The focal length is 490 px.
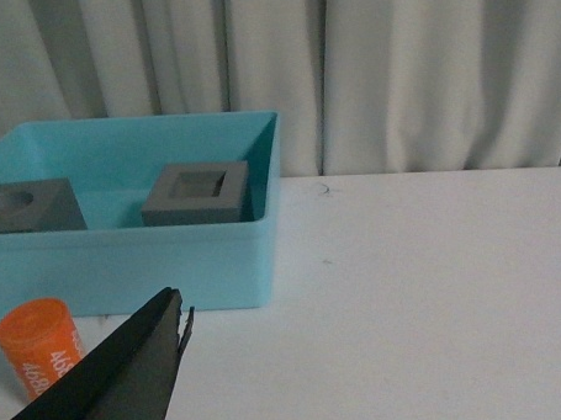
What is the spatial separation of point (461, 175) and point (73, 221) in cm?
46.4

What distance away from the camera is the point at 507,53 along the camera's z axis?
54.0cm

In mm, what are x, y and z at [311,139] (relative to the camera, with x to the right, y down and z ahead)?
(40, -90, 625)

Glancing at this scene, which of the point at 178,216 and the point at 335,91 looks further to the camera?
the point at 335,91

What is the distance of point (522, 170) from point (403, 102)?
191 millimetres

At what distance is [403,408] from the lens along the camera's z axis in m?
0.363

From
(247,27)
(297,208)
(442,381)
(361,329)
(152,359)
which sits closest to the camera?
(152,359)

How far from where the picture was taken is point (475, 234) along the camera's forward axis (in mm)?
522

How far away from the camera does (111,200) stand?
0.638 m

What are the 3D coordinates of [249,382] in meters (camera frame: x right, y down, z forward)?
(-0.023, 0.135, 0.395)

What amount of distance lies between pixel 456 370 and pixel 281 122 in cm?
35.3

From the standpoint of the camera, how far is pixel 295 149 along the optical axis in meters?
0.634

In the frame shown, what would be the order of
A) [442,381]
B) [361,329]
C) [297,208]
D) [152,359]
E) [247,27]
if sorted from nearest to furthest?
[152,359]
[442,381]
[361,329]
[247,27]
[297,208]

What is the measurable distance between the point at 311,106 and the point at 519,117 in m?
0.261

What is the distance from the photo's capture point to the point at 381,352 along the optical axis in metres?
0.406

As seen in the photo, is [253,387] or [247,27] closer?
[253,387]

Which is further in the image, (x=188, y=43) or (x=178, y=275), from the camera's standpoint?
(x=188, y=43)

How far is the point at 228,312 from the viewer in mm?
460

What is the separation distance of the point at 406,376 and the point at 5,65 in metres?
0.544

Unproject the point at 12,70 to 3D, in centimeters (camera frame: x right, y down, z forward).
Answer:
(-30.9, -16.2, 58.2)

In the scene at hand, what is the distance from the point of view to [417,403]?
366 millimetres

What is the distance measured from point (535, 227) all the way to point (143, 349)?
21.06 inches

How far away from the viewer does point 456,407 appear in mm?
360
